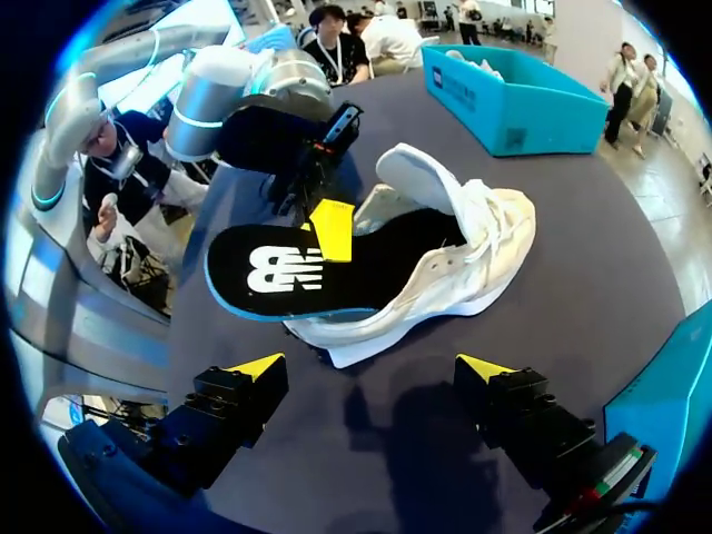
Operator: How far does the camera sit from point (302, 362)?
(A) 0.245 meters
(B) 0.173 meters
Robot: A
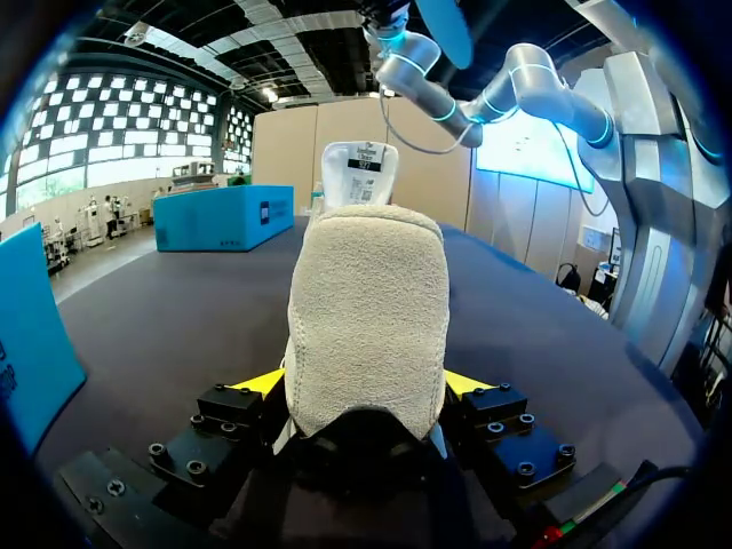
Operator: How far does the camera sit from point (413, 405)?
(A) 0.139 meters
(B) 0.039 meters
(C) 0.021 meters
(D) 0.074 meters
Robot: D
